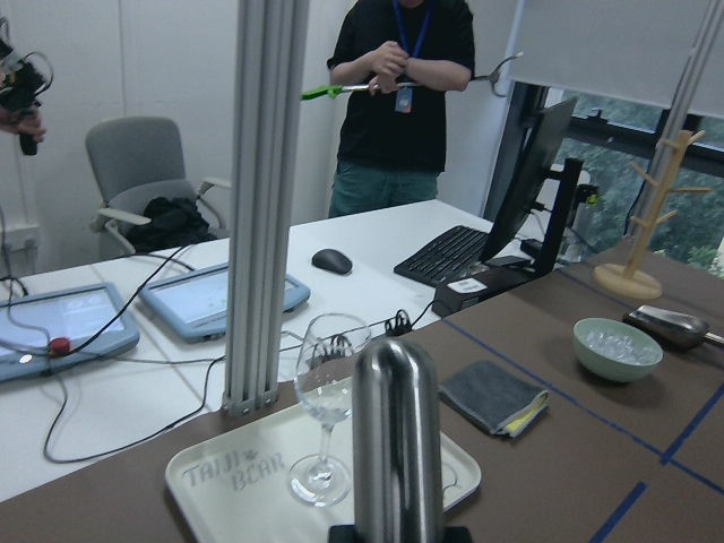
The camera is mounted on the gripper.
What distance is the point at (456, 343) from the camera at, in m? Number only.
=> 0.806
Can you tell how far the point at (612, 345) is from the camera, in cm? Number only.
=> 81.9
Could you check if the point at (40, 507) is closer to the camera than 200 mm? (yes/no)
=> no
